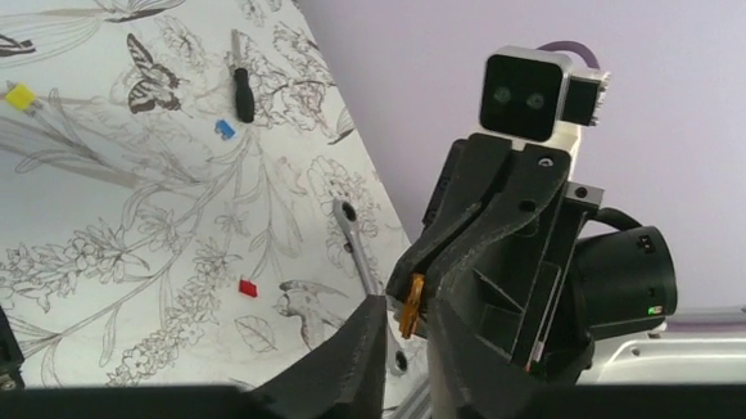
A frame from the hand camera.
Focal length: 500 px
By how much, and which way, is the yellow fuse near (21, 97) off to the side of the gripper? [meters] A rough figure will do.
Close to 0.27 meters to the left.

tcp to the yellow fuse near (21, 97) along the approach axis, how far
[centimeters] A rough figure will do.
About 22 centimeters, forward only.

